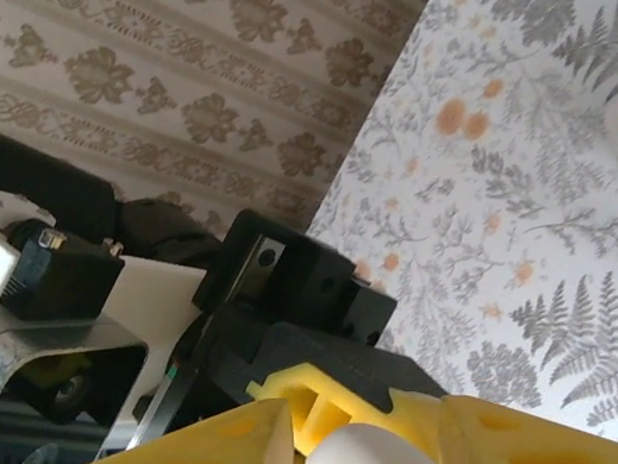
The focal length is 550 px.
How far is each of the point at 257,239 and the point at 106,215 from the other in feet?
0.253

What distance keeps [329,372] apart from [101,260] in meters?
0.061

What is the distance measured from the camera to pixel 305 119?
742 millimetres

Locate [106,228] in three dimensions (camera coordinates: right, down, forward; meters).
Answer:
(-0.075, -0.001, 0.212)

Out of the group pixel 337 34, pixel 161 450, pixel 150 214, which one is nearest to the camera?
pixel 161 450

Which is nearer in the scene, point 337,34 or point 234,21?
point 234,21

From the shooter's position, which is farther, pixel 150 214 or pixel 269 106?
pixel 269 106

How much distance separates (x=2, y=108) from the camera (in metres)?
0.615

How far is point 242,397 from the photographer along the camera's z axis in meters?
0.148

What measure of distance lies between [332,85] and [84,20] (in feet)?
0.995

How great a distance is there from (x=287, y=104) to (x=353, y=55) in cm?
10.9

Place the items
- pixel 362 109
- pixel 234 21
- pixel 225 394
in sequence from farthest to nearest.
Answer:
pixel 362 109, pixel 234 21, pixel 225 394

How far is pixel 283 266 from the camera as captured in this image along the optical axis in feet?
0.578

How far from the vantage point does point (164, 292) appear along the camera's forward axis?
0.164 metres

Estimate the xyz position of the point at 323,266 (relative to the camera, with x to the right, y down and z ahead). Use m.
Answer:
(0.005, 0.011, 0.176)

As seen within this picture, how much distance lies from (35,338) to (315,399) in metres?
0.067

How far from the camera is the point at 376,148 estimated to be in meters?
0.649

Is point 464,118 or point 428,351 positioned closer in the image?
point 428,351

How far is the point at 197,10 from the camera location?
24.78 inches

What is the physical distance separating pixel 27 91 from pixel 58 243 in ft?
1.891

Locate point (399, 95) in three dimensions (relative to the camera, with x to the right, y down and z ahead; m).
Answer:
(0.107, -0.162, 0.637)

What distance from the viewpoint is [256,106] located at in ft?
2.331

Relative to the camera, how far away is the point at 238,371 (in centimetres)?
15.1
